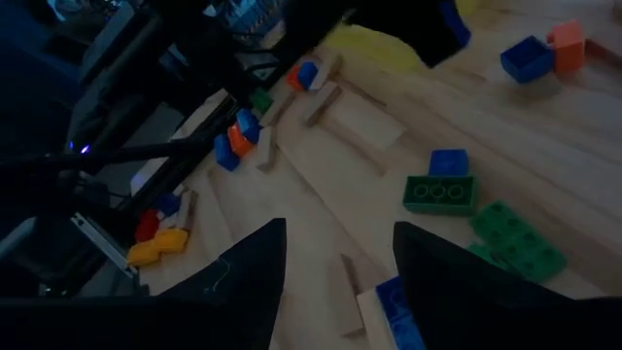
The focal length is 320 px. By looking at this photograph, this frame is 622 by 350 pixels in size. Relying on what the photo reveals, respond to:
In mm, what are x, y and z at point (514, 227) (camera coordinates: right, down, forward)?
(158, 40, 248)

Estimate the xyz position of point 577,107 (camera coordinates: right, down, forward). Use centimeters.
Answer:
(24.1, -6.4, 28.7)

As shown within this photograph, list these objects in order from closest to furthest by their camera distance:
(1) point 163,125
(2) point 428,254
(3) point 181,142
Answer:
(2) point 428,254, (3) point 181,142, (1) point 163,125

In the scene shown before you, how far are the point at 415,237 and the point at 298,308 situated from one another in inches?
11.38

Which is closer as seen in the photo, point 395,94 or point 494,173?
point 494,173

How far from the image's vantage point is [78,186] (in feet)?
1.906

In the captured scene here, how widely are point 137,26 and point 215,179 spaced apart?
560 mm

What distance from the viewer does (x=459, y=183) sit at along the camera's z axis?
0.294m

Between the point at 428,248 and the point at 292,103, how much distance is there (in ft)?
1.585

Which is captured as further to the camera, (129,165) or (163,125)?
(163,125)

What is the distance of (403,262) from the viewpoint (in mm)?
97

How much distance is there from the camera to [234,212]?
1.589 feet

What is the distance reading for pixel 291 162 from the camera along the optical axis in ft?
1.534

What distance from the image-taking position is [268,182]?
18.69 inches

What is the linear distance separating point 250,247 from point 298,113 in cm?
44.9

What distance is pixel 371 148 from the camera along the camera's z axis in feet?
1.303

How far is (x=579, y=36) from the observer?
28.5cm
